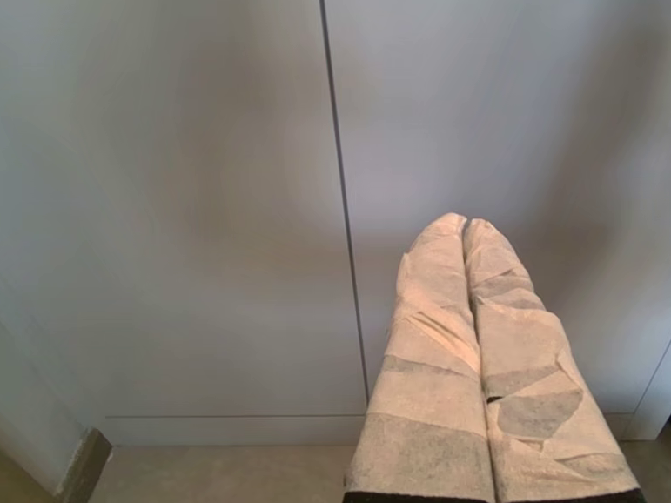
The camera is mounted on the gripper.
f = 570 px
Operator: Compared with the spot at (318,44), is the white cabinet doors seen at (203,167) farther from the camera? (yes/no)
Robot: Yes.
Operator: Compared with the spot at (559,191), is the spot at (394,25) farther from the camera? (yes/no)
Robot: No.
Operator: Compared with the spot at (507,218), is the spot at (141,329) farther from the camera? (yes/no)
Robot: Yes.
